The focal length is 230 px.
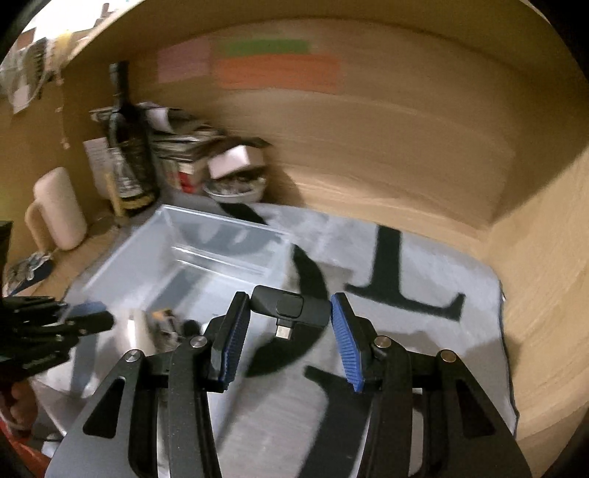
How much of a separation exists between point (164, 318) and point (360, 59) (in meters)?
0.412

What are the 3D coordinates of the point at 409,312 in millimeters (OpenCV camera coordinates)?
(141, 79, 231)

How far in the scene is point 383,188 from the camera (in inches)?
13.63

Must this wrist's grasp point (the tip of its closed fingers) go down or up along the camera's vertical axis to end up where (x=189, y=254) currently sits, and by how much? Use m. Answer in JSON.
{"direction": "up", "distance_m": 0.023}

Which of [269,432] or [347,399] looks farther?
[347,399]

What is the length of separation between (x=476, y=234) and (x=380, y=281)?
24.2 cm

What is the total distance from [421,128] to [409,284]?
0.228 meters

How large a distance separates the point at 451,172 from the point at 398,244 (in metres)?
0.153

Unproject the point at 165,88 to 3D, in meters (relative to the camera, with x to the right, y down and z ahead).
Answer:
(-0.268, -0.339, 0.350)

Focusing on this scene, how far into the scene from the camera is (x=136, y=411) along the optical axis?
0.041 m

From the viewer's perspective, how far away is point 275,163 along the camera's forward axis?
0.388m

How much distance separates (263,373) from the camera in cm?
18.0

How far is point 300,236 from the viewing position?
32.2 centimetres

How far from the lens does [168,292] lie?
9.36 inches

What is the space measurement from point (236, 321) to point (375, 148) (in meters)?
0.328

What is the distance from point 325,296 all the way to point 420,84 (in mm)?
324

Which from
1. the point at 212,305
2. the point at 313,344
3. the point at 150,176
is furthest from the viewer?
the point at 150,176

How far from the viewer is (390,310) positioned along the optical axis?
0.770 ft

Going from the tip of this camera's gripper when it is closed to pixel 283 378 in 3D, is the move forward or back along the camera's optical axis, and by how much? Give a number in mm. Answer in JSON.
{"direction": "forward", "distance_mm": 48}

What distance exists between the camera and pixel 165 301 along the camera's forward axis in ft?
0.746

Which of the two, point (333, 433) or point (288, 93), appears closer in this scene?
point (333, 433)

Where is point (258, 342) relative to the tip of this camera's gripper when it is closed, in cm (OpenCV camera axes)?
(-3.1, 5.8, 7.5)

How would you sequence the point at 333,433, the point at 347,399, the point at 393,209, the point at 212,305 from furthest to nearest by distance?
1. the point at 393,209
2. the point at 212,305
3. the point at 347,399
4. the point at 333,433

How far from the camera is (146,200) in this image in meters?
0.310

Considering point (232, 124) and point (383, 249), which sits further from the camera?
point (232, 124)

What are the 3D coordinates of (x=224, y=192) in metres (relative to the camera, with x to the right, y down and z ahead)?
(-0.101, -0.081, 0.337)

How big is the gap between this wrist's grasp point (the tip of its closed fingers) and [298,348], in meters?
0.096
